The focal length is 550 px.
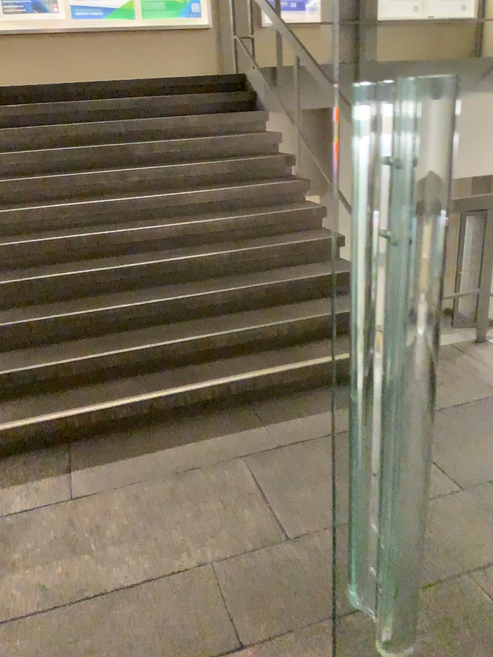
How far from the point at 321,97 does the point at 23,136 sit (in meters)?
2.33

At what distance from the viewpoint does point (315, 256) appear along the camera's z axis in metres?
3.71

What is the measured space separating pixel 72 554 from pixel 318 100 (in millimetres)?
3654

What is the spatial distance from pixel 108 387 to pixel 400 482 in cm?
212

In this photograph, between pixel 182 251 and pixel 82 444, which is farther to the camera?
pixel 182 251

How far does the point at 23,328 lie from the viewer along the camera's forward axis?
10.2ft

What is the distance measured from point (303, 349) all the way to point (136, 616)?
179 centimetres

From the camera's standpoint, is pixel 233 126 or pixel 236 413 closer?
pixel 236 413

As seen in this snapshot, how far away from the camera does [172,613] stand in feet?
5.77

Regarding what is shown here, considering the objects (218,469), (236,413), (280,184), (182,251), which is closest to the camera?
(218,469)

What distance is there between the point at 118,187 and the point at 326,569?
9.98 feet

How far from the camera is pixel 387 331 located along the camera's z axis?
99cm

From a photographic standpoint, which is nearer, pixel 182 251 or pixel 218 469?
pixel 218 469

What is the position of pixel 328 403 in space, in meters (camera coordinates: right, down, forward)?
(0.45, 0.44, 2.92)

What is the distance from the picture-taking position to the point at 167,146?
442 centimetres

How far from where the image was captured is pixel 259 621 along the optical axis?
5.61ft

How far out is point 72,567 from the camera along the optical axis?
6.49 ft

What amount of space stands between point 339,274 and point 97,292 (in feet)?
5.08

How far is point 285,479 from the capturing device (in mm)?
2367

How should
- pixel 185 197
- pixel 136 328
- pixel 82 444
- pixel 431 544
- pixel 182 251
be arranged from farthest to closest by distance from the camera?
pixel 185 197 → pixel 182 251 → pixel 136 328 → pixel 82 444 → pixel 431 544

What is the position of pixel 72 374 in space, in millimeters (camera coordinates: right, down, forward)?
(-950, 292, 2984)

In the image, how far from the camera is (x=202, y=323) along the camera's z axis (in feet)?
10.7

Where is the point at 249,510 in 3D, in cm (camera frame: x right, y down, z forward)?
(1, 76, 220)
